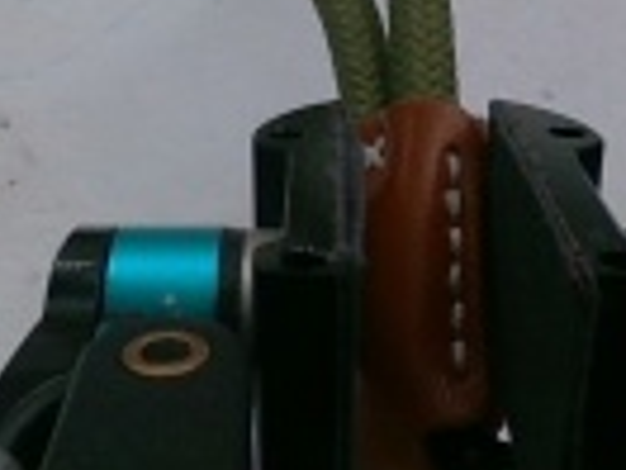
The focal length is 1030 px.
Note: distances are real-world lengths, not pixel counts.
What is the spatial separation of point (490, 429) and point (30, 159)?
132 mm

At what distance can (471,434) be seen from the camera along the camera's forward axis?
96 millimetres

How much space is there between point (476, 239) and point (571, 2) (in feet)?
0.46

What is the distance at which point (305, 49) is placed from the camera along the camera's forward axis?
21.4 cm

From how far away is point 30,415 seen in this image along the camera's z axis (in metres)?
0.07

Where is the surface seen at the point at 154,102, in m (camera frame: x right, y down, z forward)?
(-0.032, -0.027, 0.208)

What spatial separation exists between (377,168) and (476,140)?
0.01 m

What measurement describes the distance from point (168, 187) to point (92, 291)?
4.55 inches

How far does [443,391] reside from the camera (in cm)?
9.4

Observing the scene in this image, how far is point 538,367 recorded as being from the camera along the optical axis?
8.6 centimetres

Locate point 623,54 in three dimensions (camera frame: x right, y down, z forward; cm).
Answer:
(6.6, -3.8, 21.5)

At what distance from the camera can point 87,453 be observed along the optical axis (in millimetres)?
62

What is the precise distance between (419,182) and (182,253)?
26 mm

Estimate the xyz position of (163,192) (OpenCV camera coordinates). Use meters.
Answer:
(-0.029, -0.009, 0.198)

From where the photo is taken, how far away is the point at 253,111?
0.679 feet

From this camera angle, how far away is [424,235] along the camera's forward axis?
0.10 m

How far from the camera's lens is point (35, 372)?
0.256ft
